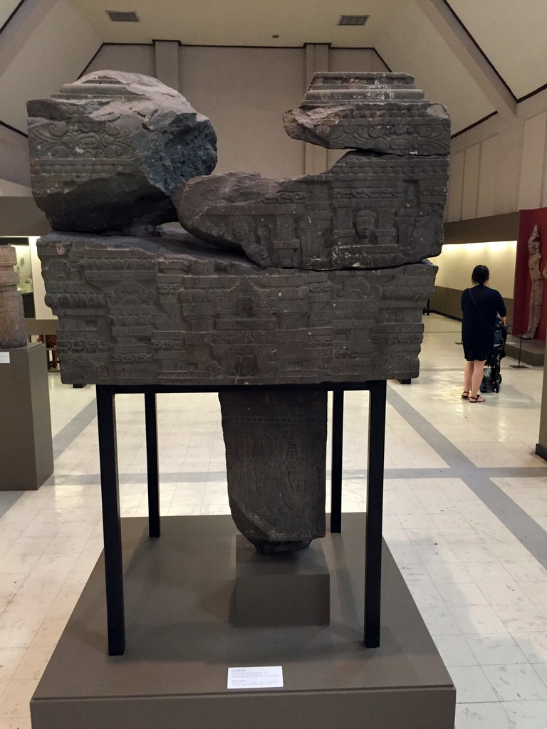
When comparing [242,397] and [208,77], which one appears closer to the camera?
[242,397]

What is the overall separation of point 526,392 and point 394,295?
234 inches

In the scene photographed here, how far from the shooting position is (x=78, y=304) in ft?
7.22

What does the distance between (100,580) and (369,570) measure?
1.41m

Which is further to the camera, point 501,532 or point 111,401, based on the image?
point 501,532

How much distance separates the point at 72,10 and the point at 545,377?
9.24 meters

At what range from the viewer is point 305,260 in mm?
2203

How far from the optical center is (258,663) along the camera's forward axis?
2.42 metres

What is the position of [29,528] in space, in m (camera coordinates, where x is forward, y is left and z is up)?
(4.03, 1.65, -1.11)

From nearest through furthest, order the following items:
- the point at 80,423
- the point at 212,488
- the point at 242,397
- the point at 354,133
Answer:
the point at 354,133 → the point at 242,397 → the point at 212,488 → the point at 80,423

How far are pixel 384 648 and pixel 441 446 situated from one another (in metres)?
3.26

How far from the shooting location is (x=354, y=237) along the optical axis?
2.20 m

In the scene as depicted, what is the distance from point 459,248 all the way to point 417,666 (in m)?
13.0

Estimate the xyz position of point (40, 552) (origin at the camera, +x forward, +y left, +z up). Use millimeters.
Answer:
(3715, 1457, -1177)

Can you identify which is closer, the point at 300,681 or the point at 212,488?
the point at 300,681

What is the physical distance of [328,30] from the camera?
10.9 m

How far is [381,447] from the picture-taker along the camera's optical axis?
2.36 metres

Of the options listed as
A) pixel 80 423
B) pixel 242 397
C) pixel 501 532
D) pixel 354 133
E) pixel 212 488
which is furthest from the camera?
pixel 80 423

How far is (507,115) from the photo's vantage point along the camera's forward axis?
10.8m

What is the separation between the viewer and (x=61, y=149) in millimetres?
2125

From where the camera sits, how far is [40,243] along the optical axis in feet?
7.08

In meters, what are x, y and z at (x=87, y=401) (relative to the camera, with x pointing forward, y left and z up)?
(7.19, 2.24, -0.44)

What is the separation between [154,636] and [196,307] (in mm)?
1470
